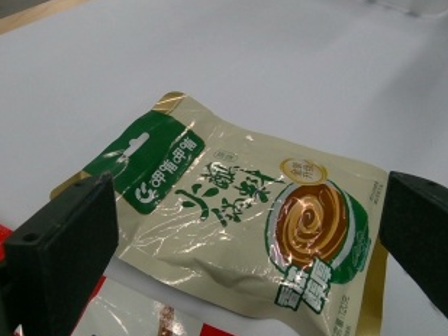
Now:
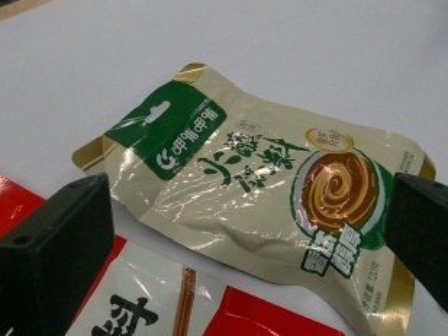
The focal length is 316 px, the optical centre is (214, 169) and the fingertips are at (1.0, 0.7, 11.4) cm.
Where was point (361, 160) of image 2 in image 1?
[333, 191]
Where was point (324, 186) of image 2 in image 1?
[297, 219]
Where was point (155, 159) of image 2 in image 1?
[134, 193]
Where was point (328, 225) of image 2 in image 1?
[300, 260]
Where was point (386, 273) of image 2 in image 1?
[355, 306]
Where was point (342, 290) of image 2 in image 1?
[314, 325]
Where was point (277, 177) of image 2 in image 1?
[253, 210]
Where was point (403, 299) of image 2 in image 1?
[371, 332]
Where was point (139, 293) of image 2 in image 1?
[118, 332]
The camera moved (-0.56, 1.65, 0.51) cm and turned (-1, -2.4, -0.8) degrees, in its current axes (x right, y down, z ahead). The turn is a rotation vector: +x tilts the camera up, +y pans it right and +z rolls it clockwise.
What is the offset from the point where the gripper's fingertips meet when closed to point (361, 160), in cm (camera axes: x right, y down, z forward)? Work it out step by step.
Match in image 1: (333, 191)
Lens distortion: small
With the camera's turn undone = (333, 191) rotated by (1, 2.4, 0.8) degrees = (348, 188)
Shift in y = 188 − 160 = 28 px
Pixels from centre = 188 − 169 = 19 px
Depth = (focal length × move down − pixels from centre × move ahead) / shift = (316 × 1.65 − 19 × 0.51) / 28 = (521.4 − 9.69) / 28 = 511.71 / 28 = 18.3 cm
Right of the camera = (x − centre x) × depth / focal length = (361 − 214) × 18.3 / 316 = 8.5 cm
Down from the camera = (y − centre y) × depth / focal length = (160 − 169) × 18.3 / 316 = -0.5 cm
Offset = (right, down, depth) − fingertips = (8.5, -0.5, 18.3) − (1.0, 0.7, 11.4) = (7.5, -1.2, 6.9) cm
Would the fingertips close on that exact spot? no
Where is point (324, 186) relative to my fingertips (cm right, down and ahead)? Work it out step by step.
Match in image 1: (297, 219)
Lens distortion: small
With the camera's turn undone = (297, 219) rotated by (1, 2.4, 0.8) degrees = (310, 215)
Shift in y = 215 − 186 = 29 px
Pixels from centre = 215 − 169 = 46 px
Depth = (focal length × move down − pixels from centre × move ahead) / shift = (316 × 1.65 − 46 × 0.51) / 29 = (521.4 − 23.46) / 29 = 497.94 / 29 = 17.2 cm
Right of the camera = (x − centre x) × depth / focal length = (324 − 214) × 17.2 / 316 = 6.0 cm
Down from the camera = (y − centre y) × depth / focal length = (186 − 169) × 17.2 / 316 = 0.9 cm
Offset = (right, down, depth) − fingertips = (6.0, 0.9, 17.2) − (1.0, 0.7, 11.4) = (5.0, 0.2, 5.8) cm
Would the fingertips close on that exact spot? no
